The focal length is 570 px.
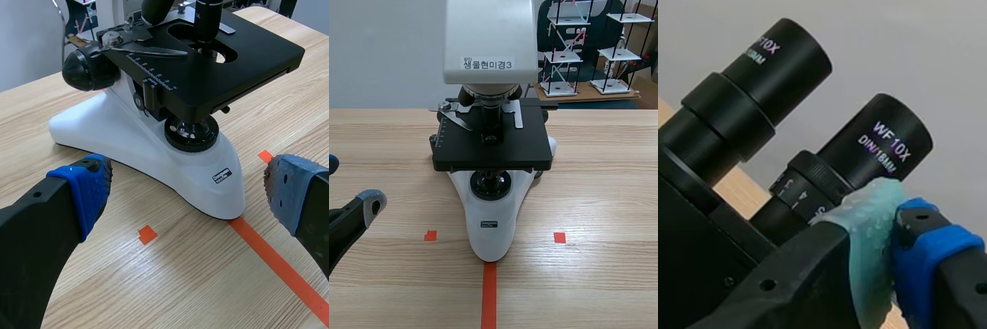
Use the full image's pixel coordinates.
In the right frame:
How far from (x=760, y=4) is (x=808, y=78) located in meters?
0.832

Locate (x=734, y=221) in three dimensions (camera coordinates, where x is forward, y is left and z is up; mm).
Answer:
(173, 25, -17)

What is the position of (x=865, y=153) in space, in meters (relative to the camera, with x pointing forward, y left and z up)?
(0.191, -0.015, 0.004)

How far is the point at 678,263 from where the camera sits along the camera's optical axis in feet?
0.559

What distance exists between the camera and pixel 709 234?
0.172 m

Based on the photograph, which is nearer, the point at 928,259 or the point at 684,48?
the point at 928,259

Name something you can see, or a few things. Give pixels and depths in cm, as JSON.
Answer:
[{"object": "eyepiece", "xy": [882, 144], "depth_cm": 19.2}]

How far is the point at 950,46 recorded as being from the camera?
1.008 meters

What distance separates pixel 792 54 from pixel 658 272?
0.097 m

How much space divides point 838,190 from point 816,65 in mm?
64

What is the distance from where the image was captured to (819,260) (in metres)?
0.096

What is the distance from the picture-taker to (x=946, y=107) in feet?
3.569

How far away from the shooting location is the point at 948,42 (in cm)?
100.4

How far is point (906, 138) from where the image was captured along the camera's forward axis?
0.194 metres

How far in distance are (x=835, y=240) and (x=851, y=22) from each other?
949 mm

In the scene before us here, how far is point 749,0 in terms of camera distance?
1019 mm
